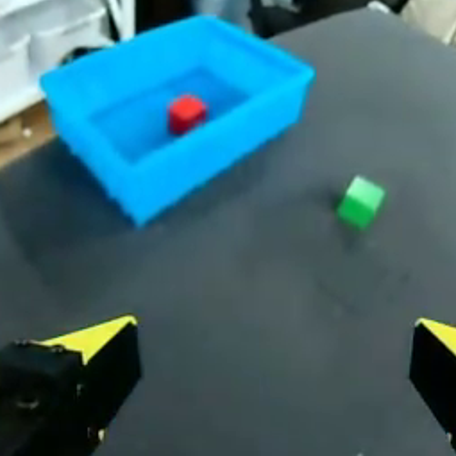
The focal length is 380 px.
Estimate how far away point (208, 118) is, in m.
0.406
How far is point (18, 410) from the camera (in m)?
0.054
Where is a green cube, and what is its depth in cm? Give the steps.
Pixel: (362, 204)
Endpoints: (348, 225), (371, 180)
Span in pixels = √((371 - 348)² + (225 - 180)²) = 51 px
Physical span ≈ 4.6 cm
Distance = focal length · physical span / span in pixels = 380 · 4.6 / 51 = 34.3 cm
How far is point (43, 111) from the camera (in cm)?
137.2
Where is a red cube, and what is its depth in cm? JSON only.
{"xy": [185, 115], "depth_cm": 35.6}
